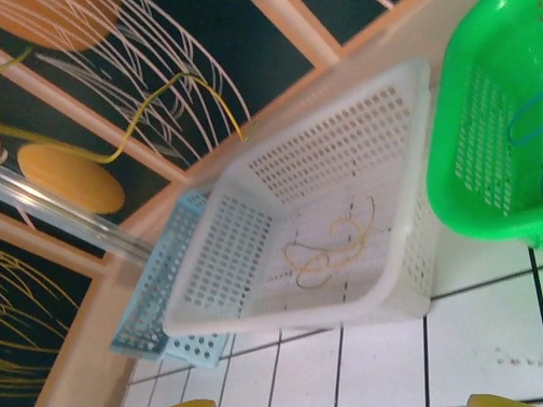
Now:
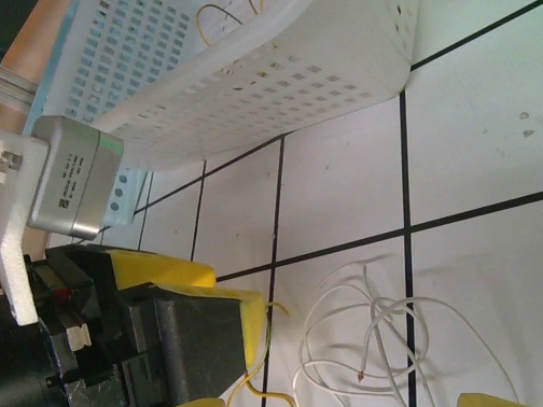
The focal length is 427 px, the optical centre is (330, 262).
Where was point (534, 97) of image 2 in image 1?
[503, 339]
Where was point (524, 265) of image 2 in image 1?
out of view
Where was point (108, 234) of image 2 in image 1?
[195, 372]
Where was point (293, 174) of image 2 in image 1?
[350, 356]
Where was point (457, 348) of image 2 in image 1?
out of view
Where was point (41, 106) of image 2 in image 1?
[152, 267]
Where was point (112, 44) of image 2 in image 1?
[220, 242]
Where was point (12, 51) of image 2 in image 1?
[131, 219]
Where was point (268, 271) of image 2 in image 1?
out of view
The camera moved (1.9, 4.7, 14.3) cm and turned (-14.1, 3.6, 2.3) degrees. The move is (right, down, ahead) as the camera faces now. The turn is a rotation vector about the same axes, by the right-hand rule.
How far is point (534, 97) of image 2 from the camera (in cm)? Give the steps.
In image 1: (503, 339)
Lens distortion: small
Without the rotation = (503, 339) rotated by (14.1, -3.6, -2.3) degrees = (471, 226)
Disparity in y = 226 - 97 = 129 px
Pixels from centre = 226 - 262 = -36 px
Depth = (focal length * move down - pixels from centre * move ahead) / disparity = (427 * 4.7 - (-36) * 14.3) / 129 = (2006.9 - (-514.8)) / 129 = 2521.7 / 129 = 19.5 cm
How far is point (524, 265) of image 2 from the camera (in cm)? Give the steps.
In image 1: out of view, so can't triangulate
Estimated depth ≈ 17.6 cm
